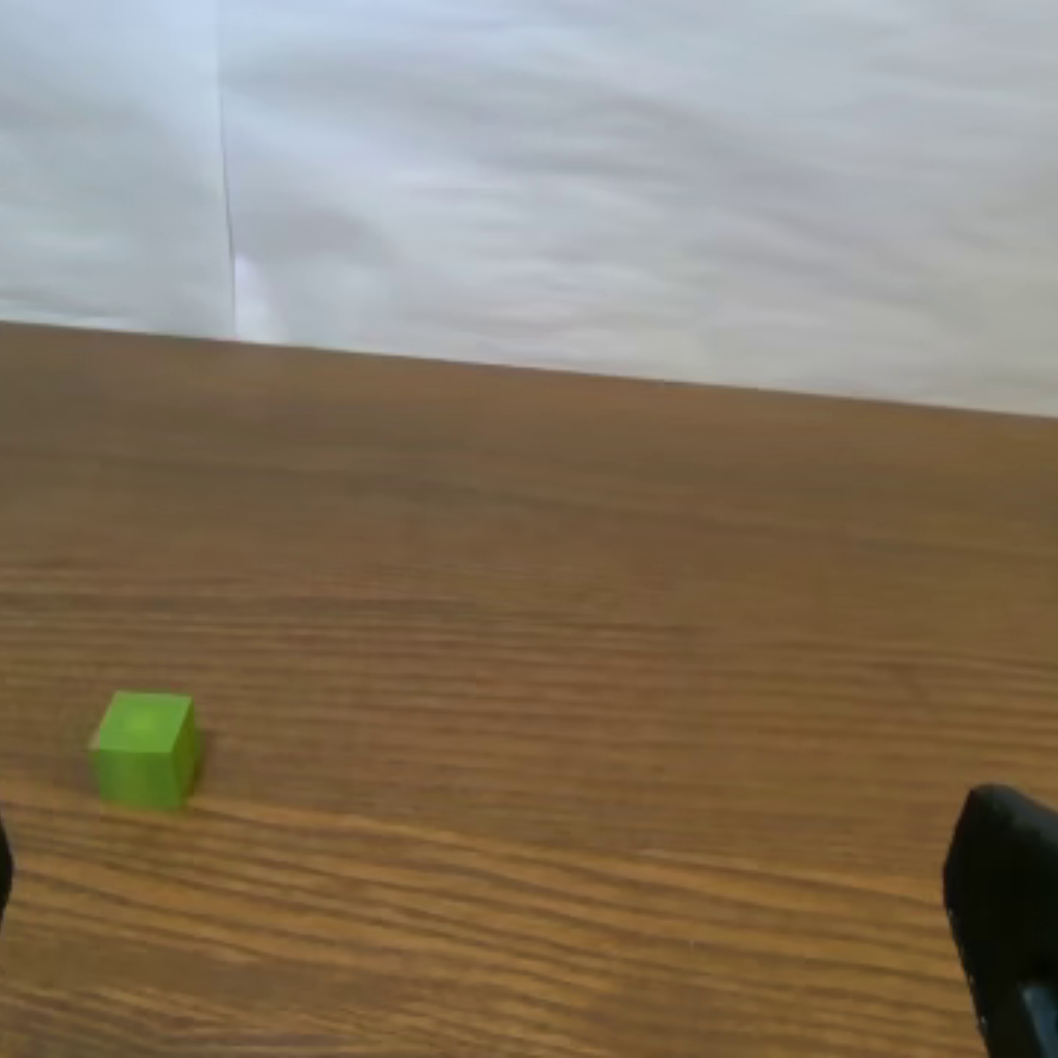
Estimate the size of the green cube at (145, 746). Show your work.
Physical span ≈ 3.6 cm
Edge pixels: (145, 695), (145, 806)
Span in the image = 806 − 695 = 111 px
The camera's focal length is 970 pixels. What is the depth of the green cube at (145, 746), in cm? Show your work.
Depth = focal length × physical span ÷ span in the image = 970 × 3.6 ÷ 111 = 31.5 cm
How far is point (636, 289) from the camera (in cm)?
61.0
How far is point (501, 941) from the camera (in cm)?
27.8
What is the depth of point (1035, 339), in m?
0.596
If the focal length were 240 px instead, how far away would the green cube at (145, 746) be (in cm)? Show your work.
Depth = focal length × physical span ÷ span in the image = 240 × 3.6 ÷ 111 = 7.8 cm
